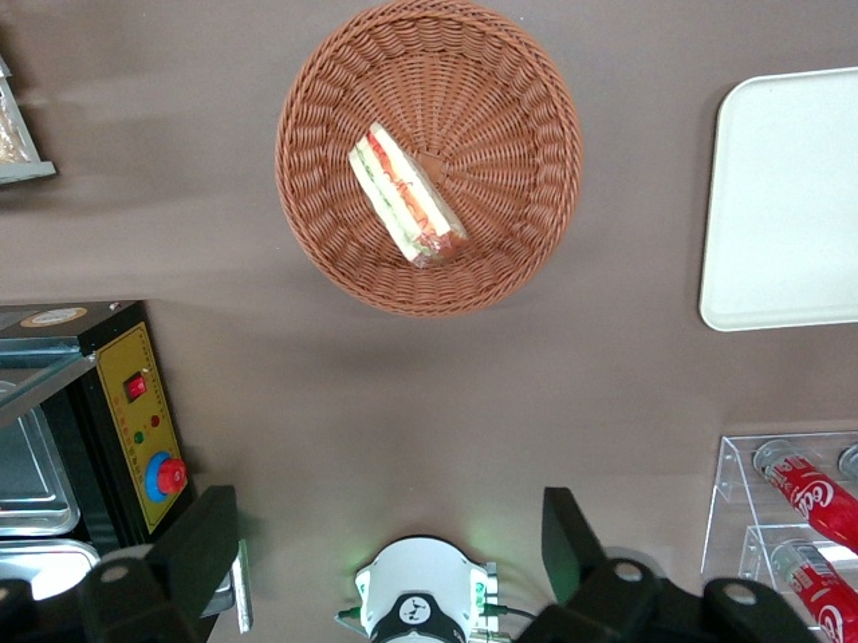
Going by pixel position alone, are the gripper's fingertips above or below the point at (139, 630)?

above

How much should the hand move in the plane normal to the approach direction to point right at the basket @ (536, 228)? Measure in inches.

right by 4.7 in and up by 3.6 in

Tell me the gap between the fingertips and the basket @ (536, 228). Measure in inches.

16.3 in

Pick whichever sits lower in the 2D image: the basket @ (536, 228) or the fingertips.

the fingertips

